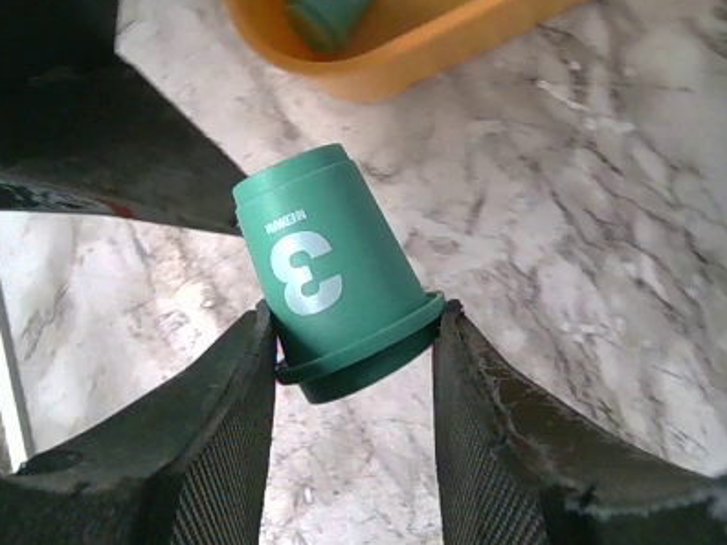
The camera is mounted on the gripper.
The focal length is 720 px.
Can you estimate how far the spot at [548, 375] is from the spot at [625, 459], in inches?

9.5 in

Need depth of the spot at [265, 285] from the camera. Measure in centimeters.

14.1 cm

